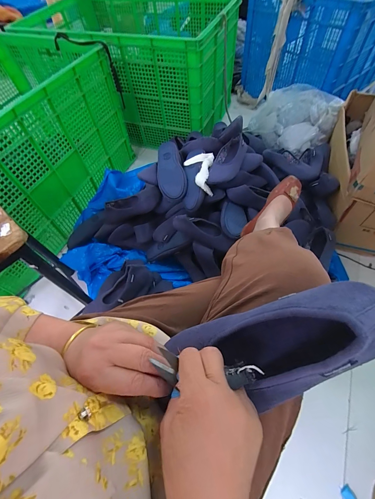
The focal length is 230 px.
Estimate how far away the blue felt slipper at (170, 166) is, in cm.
84.4
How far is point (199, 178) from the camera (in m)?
0.791
